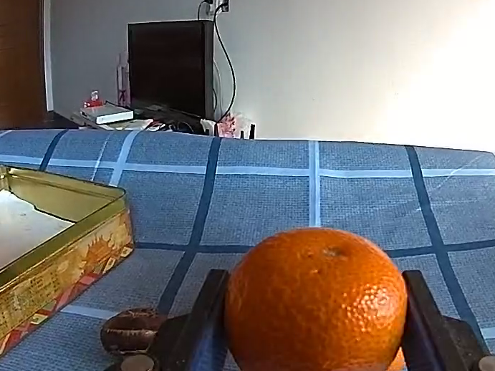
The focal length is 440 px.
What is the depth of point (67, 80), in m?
3.52
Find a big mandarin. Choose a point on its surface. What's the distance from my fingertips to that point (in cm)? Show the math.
Where the fingertips would meet: pixel (315, 288), depth ~ 12.9 cm
Big mandarin: pixel (316, 302), depth ~ 9.2 cm
Ahead = object depth - fingertip depth = 9.2 - 12.9 = -3.7 cm
Right of the fingertips ~ 0.0 cm
Down from the fingertips ~ -0.7 cm
Distance = sqrt(ahead**2 + right**2 + down**2) = sqrt((-3.7)**2 + 0.0**2 + (-0.7)**2) = 3.8 cm
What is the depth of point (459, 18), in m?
1.20
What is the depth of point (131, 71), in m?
2.28
